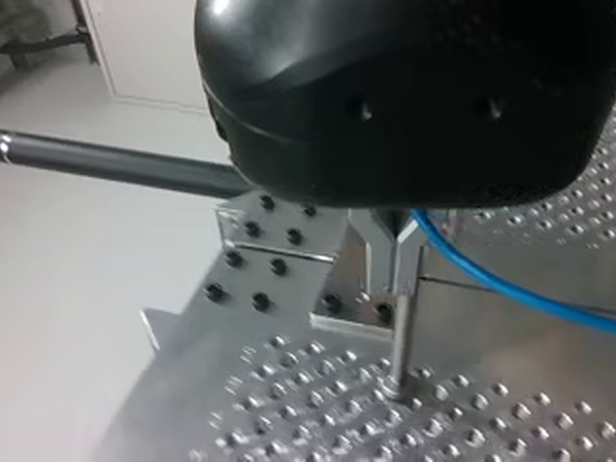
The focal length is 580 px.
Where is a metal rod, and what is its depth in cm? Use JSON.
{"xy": [162, 172], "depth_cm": 49.8}
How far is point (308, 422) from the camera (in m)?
0.291
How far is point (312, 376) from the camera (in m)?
0.311
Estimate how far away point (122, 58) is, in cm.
173.9
